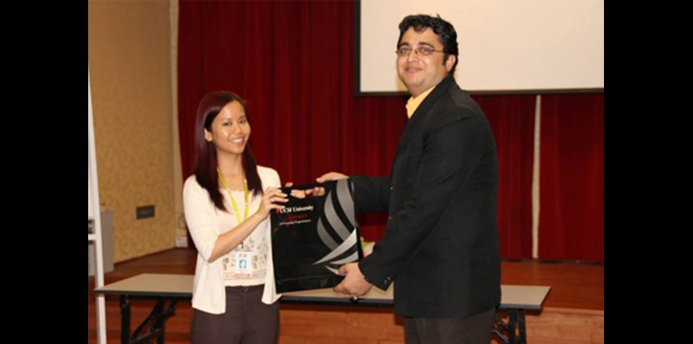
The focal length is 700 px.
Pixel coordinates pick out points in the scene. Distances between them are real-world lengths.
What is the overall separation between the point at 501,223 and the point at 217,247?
432 cm

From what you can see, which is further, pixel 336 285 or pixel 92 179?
pixel 92 179

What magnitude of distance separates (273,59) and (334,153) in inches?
44.2

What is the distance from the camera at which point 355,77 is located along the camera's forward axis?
20.5ft

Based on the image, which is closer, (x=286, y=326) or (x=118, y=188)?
(x=286, y=326)

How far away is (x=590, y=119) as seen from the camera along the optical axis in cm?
603

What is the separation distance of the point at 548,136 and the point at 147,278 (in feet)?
12.7

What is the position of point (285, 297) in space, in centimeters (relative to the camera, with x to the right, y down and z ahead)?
(-27, 55, 307)

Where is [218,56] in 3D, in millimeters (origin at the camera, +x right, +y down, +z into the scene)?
(-1282, -1160, 7051)

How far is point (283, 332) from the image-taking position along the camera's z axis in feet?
14.7

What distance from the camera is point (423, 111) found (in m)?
2.16

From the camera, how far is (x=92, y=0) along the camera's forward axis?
235 inches

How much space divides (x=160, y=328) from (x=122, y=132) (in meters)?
3.28

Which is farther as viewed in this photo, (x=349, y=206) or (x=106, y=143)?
(x=106, y=143)

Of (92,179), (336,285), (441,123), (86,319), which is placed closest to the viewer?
(86,319)

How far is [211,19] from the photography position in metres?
7.04

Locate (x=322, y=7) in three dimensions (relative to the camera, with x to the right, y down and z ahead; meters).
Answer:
(-0.22, -1.55, 6.64)

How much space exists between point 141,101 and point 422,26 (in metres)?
5.23

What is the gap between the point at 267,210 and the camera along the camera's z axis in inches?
96.0

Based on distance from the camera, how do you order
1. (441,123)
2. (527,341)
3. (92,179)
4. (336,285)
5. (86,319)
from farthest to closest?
(527,341) > (92,179) > (336,285) > (441,123) > (86,319)

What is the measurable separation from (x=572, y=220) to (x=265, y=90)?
313cm

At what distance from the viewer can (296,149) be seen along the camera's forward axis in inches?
271

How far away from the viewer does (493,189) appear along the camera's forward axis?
6.89ft
